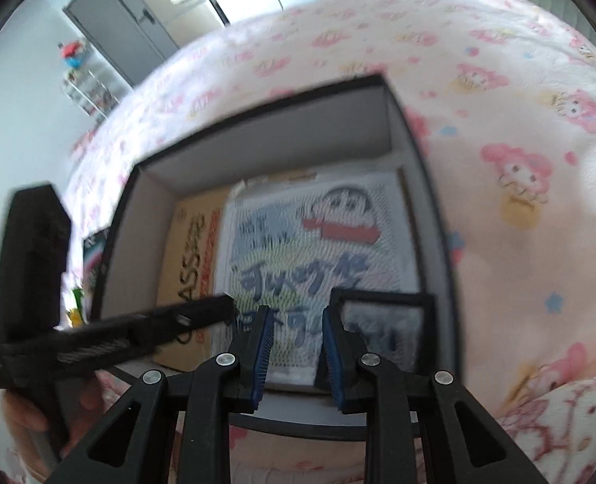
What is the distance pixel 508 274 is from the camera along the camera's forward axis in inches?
5.61

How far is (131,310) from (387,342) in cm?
26.7

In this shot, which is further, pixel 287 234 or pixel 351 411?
pixel 287 234

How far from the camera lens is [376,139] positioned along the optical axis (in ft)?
0.706

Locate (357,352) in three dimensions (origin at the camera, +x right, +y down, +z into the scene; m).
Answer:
(0.022, 0.041, 0.083)

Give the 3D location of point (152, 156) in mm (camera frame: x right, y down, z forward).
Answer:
(-167, -100, 237)

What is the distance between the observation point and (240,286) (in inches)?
8.16

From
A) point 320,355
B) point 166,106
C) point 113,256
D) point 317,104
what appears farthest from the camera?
point 166,106

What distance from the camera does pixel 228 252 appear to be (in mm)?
226

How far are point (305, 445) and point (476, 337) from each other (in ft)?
0.543

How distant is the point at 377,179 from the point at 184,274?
0.223 m

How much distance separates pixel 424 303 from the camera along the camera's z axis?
14.3cm

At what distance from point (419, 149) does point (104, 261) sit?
300 mm

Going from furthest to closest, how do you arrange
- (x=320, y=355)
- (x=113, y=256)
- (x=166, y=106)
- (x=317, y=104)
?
1. (x=166, y=106)
2. (x=113, y=256)
3. (x=317, y=104)
4. (x=320, y=355)

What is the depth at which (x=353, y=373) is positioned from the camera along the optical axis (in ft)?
0.235

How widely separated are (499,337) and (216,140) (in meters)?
0.302

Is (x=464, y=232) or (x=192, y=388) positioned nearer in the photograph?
(x=192, y=388)

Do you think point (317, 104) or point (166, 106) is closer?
point (317, 104)

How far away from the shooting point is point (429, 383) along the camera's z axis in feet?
0.211

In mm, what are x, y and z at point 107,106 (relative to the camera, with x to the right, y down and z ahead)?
(-1856, -1349, 1598)

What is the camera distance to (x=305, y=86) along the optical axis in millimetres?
351

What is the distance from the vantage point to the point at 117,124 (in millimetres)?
705

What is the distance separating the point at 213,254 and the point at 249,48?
24.61 inches
